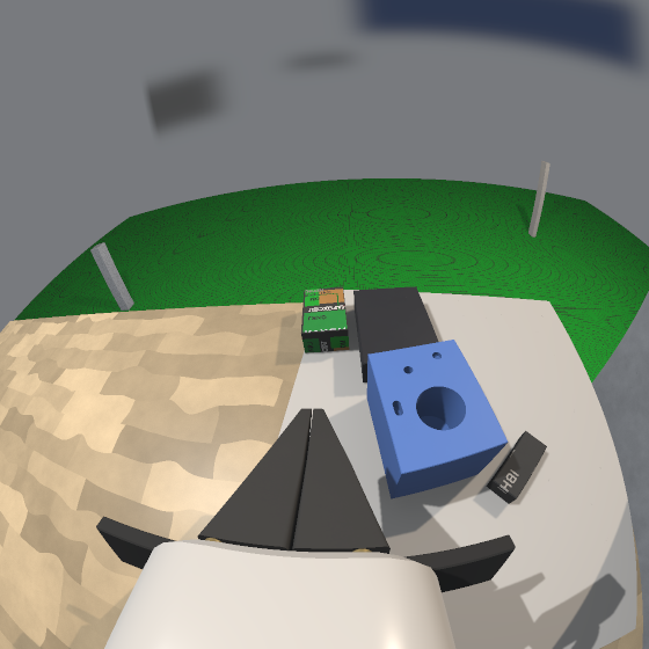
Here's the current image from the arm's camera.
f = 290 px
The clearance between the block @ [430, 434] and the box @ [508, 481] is 1 centimeter.
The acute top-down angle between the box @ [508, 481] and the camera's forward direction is 57 deg.
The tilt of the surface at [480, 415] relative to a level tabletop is 0 deg.
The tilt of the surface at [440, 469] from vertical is 0 deg.
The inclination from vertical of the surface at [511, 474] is 90 deg.
